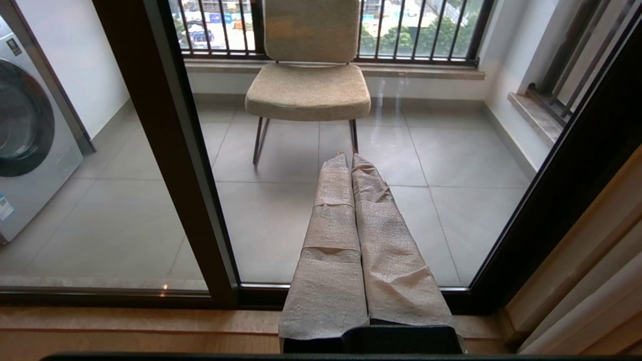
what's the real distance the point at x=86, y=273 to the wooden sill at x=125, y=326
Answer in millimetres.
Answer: They're about 296 mm apart.
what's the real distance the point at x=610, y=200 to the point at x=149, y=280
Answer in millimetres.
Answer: They're about 1381 mm apart.
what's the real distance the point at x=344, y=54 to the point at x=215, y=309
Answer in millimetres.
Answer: They're about 1327 mm apart.
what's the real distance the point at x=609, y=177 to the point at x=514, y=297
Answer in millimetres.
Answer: They're about 507 mm apart.
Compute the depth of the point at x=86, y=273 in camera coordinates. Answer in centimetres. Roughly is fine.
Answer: The camera is 121 cm from the point at x=86, y=273.
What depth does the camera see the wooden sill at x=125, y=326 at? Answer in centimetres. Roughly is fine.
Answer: Somewhere near 108 cm.
